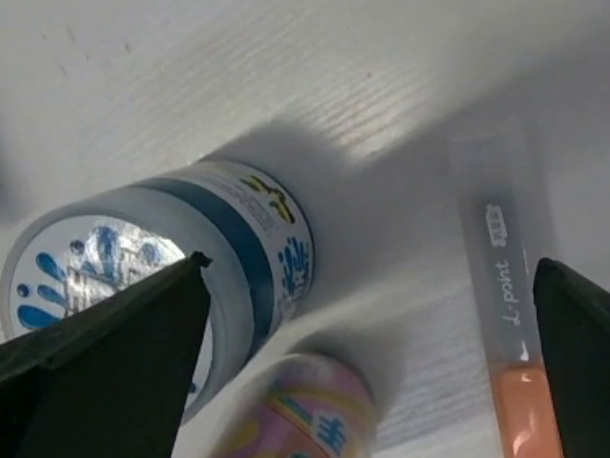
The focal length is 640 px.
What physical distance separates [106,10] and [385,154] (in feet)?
0.356

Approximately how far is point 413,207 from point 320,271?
0.133 feet

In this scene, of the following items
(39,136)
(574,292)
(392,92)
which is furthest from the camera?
(39,136)

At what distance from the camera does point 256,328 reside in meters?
0.175

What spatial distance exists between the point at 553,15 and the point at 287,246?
10.3 centimetres

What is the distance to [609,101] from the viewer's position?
0.174m

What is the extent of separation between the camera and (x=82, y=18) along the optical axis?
230 millimetres

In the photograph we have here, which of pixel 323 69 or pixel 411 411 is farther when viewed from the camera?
pixel 411 411

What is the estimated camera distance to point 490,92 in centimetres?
18.6

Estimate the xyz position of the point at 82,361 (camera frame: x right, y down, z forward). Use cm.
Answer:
(-3.1, 1.9, 9.7)

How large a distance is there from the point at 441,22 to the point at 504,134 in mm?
39

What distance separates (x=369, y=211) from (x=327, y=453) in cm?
7.6

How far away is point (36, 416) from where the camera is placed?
0.087m

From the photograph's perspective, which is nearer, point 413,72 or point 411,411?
point 413,72

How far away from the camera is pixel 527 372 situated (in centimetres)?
19.1

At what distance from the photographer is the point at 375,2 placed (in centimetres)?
19.1

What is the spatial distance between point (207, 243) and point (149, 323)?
0.147 ft

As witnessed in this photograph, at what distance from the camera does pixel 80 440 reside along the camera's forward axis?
0.321 feet

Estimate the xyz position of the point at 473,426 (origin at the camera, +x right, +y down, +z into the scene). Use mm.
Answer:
(58, 68, 218)

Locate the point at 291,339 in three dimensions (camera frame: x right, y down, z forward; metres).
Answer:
(-0.004, 0.039, 0.235)

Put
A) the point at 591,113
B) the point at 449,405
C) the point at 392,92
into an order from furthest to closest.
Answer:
1. the point at 449,405
2. the point at 392,92
3. the point at 591,113

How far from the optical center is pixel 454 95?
0.624 ft
